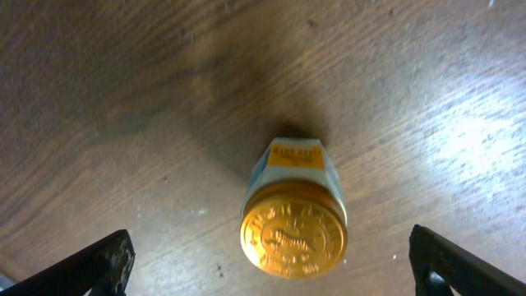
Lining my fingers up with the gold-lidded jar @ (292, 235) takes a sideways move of 1.2 centimetres to the right.
